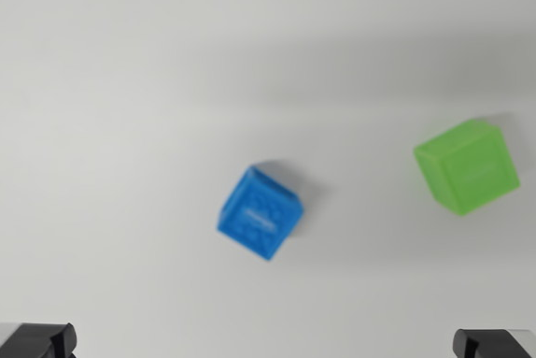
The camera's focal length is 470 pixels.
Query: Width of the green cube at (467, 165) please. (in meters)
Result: 0.073
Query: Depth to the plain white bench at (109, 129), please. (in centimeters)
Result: 41.3
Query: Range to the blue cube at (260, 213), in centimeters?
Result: 38.7
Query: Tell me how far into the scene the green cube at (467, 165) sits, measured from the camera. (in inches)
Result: 14.9
